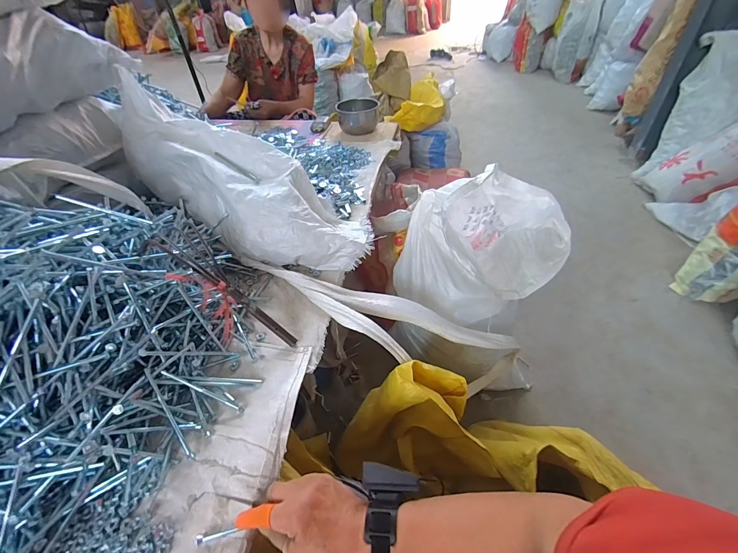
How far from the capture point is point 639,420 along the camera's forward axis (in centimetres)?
88.8

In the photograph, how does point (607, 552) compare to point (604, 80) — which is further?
point (604, 80)

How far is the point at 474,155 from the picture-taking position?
2.080 m

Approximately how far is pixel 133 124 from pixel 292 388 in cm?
70.9

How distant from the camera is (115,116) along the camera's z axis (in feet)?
2.600

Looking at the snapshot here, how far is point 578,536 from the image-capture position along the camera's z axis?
0.279 m

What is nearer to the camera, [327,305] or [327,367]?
[327,305]

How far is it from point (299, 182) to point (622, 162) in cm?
180.3

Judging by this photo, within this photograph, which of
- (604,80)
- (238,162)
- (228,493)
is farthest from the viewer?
(604,80)

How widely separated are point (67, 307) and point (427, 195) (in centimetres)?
66.8

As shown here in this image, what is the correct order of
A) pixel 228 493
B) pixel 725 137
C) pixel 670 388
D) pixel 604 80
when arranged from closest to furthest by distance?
pixel 228 493, pixel 670 388, pixel 725 137, pixel 604 80

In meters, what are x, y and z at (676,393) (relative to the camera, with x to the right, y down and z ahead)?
(0.852, 0.325, 0.944)

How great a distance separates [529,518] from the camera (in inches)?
13.11

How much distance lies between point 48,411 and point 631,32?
2.715m

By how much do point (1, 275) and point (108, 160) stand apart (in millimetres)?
503

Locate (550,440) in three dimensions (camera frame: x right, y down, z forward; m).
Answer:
(0.326, 0.296, 0.613)

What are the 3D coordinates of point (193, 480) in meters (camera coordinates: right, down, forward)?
(-0.230, 0.268, 0.447)

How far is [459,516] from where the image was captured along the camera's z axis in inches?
14.08

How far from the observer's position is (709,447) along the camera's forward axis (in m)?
0.839

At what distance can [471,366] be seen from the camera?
889mm

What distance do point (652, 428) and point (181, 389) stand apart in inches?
43.28

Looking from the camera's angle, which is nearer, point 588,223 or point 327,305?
point 327,305

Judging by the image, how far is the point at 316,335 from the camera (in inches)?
23.88
